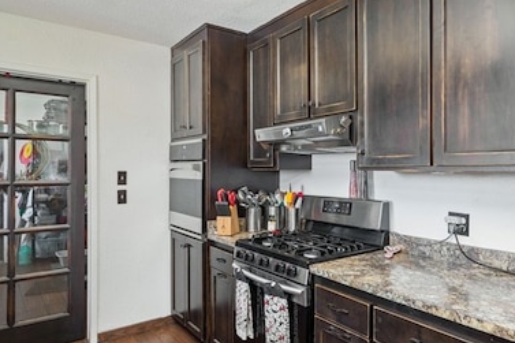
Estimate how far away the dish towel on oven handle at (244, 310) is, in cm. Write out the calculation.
Opposite edges: (241, 279), (245, 340)
Actual size ≈ 36.1 cm
Size in pixels = √((245 - 241)² + (340 - 279)²) = 61 px
Focal length ≈ 380 px
Distance = focal length × actual size / size in pixels = 380 × 36.1 / 61 = 224.9 cm
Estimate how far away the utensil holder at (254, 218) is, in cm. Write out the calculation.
Opposite edges: (254, 205), (255, 234)
Actual size ≈ 22.6 cm
Size in pixels = √((255 - 254)² + (234 - 205)²) = 29 px
Distance = focal length × actual size / size in pixels = 380 × 22.6 / 29 = 296.1 cm
